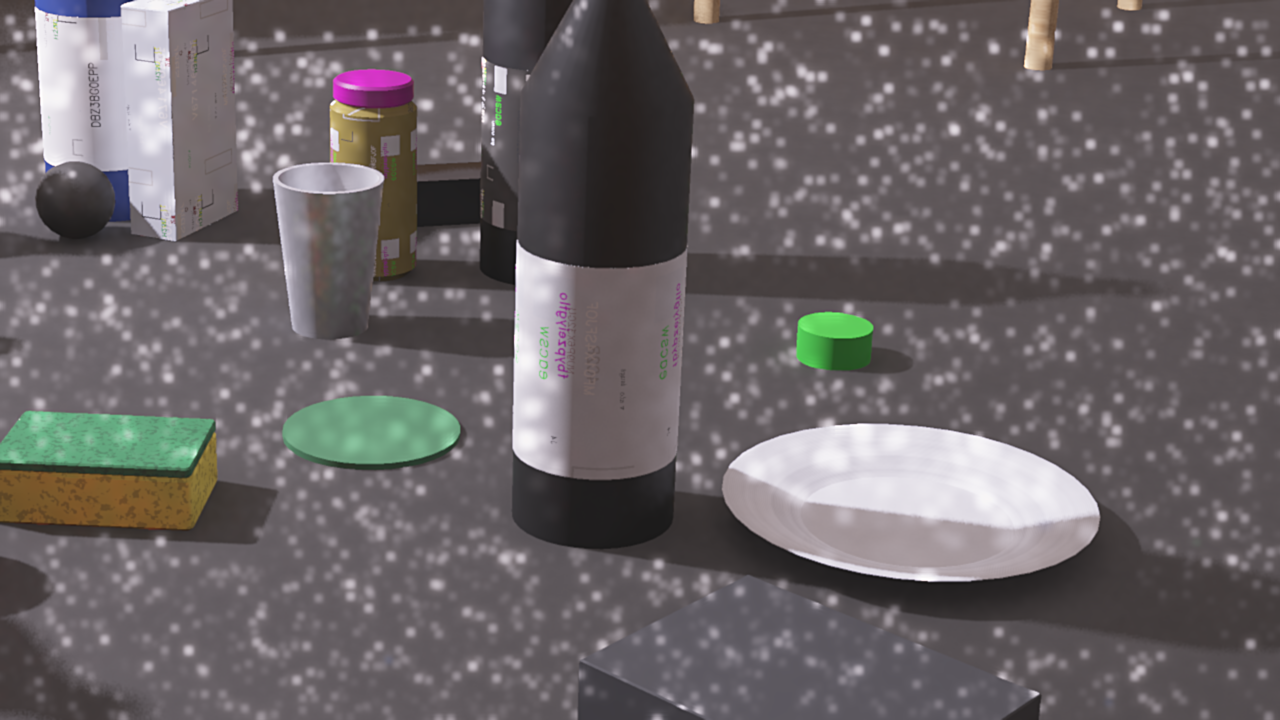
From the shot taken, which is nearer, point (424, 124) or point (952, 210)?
point (952, 210)

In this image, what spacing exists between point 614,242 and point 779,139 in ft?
2.89

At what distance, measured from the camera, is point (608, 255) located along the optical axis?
107.8 centimetres

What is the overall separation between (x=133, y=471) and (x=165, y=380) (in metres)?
0.22

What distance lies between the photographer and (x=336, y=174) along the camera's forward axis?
143.1 centimetres

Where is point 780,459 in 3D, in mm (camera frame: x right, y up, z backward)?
(79, -56, -1221)

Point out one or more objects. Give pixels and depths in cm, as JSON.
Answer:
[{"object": "jar", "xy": [386, 148], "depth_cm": 148.6}, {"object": "coaster", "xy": [371, 433], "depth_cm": 125.8}]

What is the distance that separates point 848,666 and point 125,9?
83.7 cm

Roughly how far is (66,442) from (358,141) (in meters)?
0.40

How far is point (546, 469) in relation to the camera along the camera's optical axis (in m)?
1.13

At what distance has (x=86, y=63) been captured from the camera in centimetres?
158.5

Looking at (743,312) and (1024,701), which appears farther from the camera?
(743,312)

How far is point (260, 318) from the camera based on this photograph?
1.45 m

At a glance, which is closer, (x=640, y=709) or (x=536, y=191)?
(x=640, y=709)

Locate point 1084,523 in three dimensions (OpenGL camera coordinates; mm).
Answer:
(236, -87, -1150)

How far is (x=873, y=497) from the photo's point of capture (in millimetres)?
1202

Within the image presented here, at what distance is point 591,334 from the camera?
3.586 feet

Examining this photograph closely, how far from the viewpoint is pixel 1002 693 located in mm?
940
